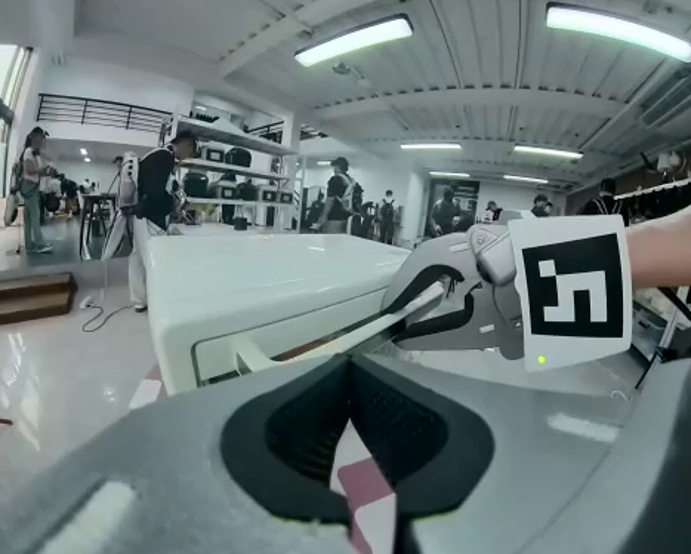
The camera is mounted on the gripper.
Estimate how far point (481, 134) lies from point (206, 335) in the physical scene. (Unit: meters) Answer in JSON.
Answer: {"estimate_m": 4.92}
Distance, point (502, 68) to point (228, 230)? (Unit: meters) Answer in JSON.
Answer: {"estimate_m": 3.44}
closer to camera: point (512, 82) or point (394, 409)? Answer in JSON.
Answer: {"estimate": "point (394, 409)"}
